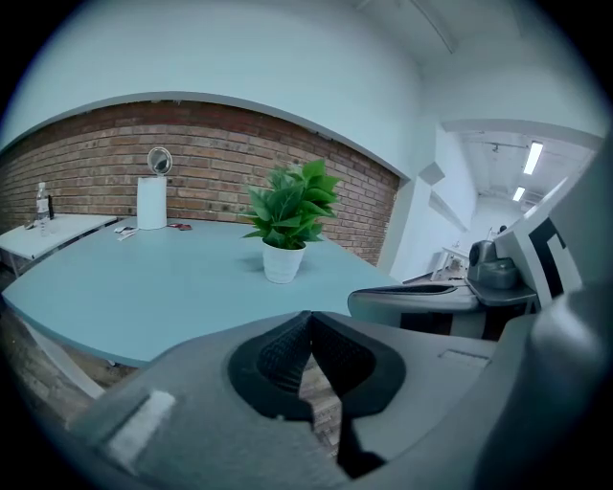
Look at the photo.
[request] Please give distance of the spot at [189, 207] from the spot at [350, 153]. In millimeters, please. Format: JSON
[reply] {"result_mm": 1108}
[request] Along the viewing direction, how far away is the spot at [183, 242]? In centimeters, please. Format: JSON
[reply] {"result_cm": 40.0}
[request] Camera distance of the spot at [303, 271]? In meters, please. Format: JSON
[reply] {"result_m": 0.404}
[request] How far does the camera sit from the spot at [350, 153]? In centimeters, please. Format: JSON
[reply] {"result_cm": 94.5}
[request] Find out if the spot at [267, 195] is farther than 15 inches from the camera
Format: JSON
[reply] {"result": false}
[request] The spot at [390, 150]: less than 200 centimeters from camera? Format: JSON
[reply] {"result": true}
